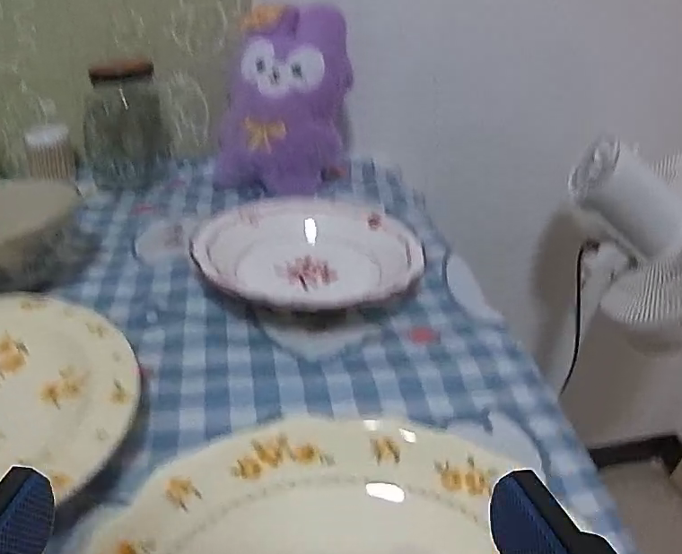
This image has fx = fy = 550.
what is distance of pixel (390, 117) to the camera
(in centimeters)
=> about 68.4 cm
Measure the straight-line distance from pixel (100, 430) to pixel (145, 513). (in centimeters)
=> about 5.5 cm
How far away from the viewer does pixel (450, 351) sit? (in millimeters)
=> about 364 mm
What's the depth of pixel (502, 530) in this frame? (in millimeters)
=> about 103 mm
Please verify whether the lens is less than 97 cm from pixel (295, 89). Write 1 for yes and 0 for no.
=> 1
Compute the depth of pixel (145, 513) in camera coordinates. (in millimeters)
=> about 201 mm
